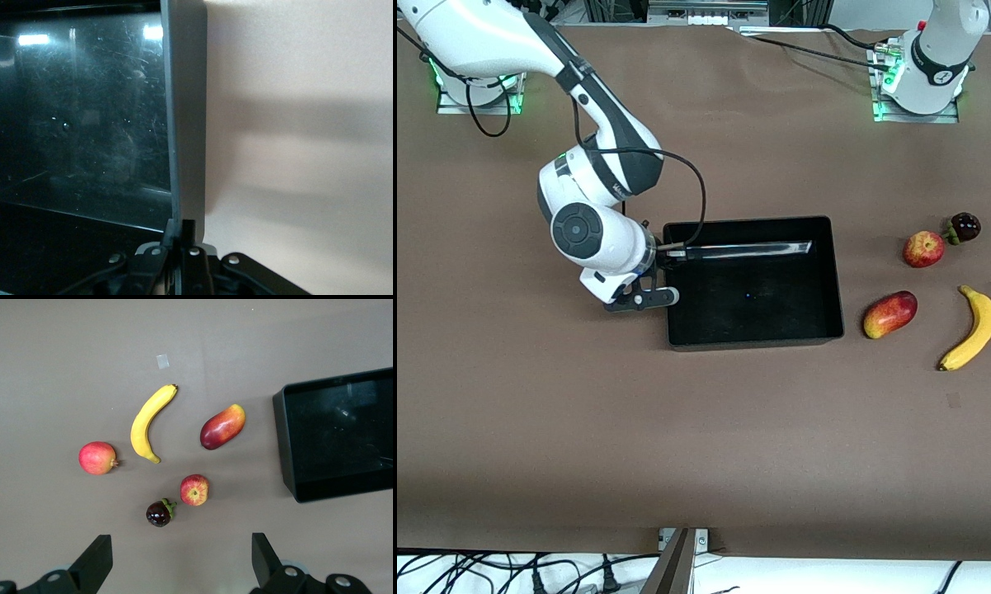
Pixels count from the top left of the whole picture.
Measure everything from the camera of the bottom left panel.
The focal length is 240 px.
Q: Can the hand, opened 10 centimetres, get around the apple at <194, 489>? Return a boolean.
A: True
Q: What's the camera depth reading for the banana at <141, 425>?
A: 53 centimetres.
